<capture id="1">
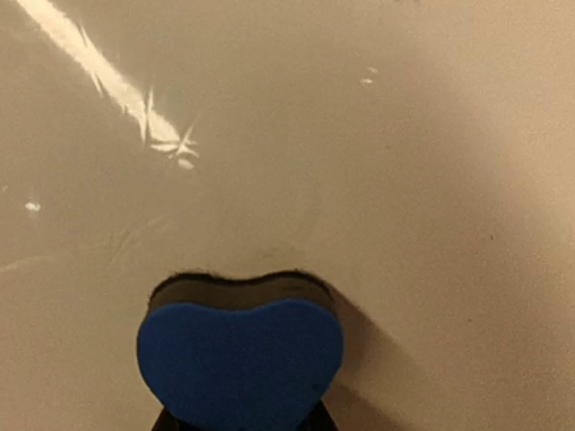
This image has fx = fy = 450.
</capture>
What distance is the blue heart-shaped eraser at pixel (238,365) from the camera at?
Somewhere near 7.5 cm.
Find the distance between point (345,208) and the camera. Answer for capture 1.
I'd estimate 9.5 cm.
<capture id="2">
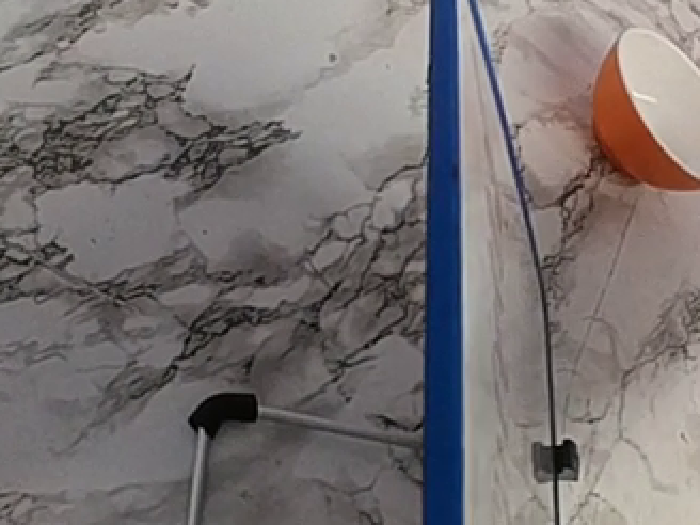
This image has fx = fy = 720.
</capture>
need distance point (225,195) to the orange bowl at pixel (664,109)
It's about 31.9 cm.
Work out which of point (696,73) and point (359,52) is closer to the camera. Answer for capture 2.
Point (359,52) is in front.
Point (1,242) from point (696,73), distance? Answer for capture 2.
About 43.6 cm.
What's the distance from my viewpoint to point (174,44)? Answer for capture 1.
8.5 cm from the camera.
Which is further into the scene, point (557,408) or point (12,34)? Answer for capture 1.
Point (557,408), I'd say.
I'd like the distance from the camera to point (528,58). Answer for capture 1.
About 9.5 cm.
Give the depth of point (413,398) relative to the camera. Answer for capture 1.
Approximately 10.7 cm.
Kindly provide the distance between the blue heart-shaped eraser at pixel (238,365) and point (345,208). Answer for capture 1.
Approximately 3.9 cm.
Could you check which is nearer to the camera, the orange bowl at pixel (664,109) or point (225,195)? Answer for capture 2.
Point (225,195) is nearer.
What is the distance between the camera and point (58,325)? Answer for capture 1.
9.3 cm.
